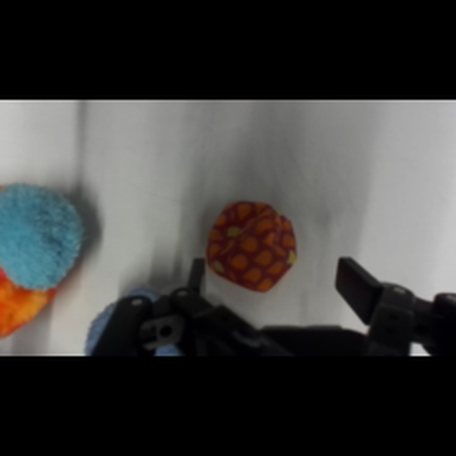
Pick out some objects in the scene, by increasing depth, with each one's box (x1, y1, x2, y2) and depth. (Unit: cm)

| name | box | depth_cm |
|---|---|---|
| light blue fuzzy ball | [0, 185, 83, 289] | 15.7 |
| orange fabric object | [0, 273, 57, 338] | 15.8 |
| orange fabric object | [208, 202, 297, 293] | 15.9 |

